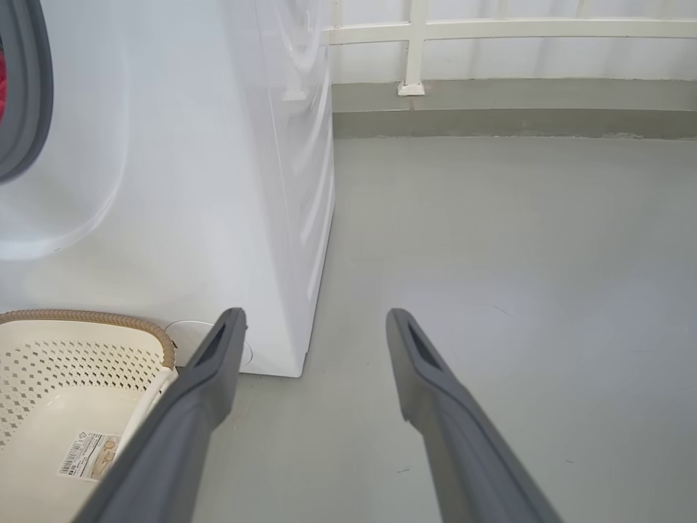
[request] So how far is the washing machine at pixel [189, 181] from the white railing at pixel [529, 30]?
A. 778 millimetres
B. 1096 millimetres
[reply] B. 1096 millimetres
[request] Tell me the distance from the viewpoint to the white railing at pixel [529, 30].
A. 377 millimetres
B. 1014 millimetres
C. 1664 millimetres
D. 618 millimetres
[reply] B. 1014 millimetres
[request] From where the camera sits, does the surface at [393, 209] lie nearer than the washing machine at pixel [189, 181]?
A. No
B. Yes
[reply] A. No
[request] Depth check: is the surface at [29, 113] in front of the surface at [268, 370] from the camera's point of view?
A. No
B. Yes
[reply] B. Yes
[request] Where along the depth axis is the surface at [614, 168], counting from the camera?
A. 425 millimetres
B. 201 millimetres
C. 900 millimetres
[reply] C. 900 millimetres
[request] Could you estimate how far the surface at [45, 277] is from the camera?
A. 175 millimetres
B. 349 millimetres
[reply] B. 349 millimetres
[request] How long would a straight line from the surface at [268, 370] to the surface at [29, 113] be?
A. 227 millimetres
B. 353 millimetres
[reply] B. 353 millimetres
